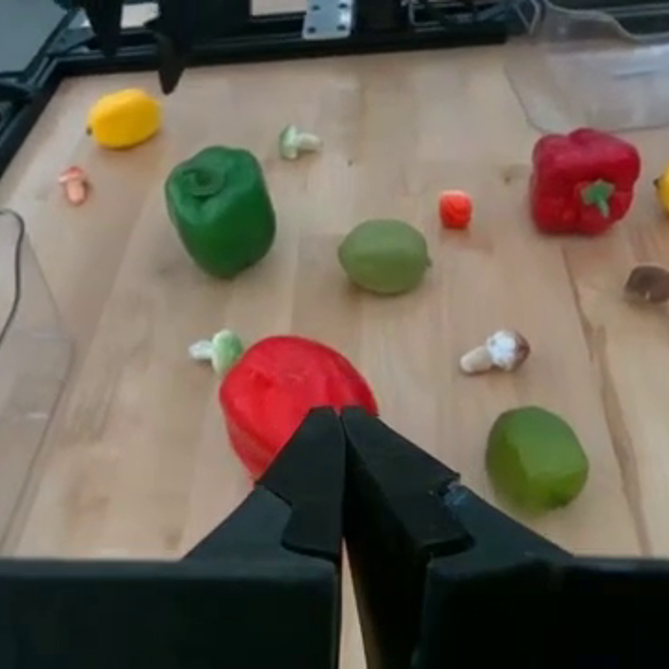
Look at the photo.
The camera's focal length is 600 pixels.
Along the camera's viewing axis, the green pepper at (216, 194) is 40.4 centimeters out.
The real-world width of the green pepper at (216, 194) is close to 6.6 centimeters.
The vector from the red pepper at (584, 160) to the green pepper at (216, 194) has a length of 24.7 centimeters.
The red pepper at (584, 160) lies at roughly 40.0 centimeters from the camera.
